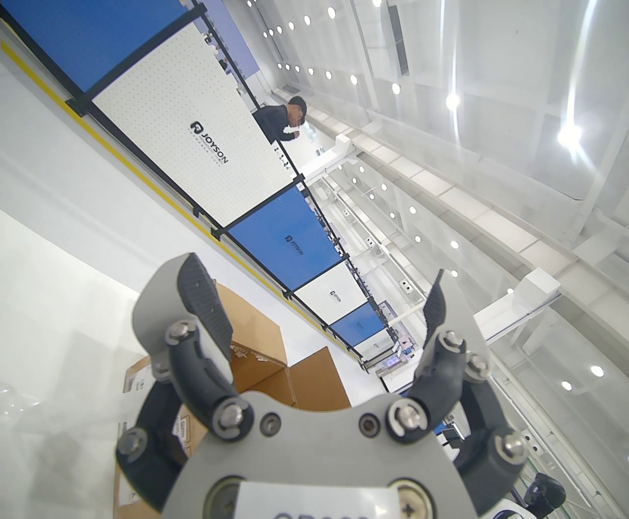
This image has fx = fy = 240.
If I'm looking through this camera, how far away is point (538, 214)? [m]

5.92

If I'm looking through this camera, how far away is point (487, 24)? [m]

4.19

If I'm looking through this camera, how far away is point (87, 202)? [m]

1.30

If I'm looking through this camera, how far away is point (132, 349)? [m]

0.43

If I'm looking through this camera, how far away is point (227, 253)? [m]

2.65

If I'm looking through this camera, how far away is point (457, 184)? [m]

7.44

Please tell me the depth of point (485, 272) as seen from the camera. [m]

7.26

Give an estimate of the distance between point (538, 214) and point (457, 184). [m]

2.38

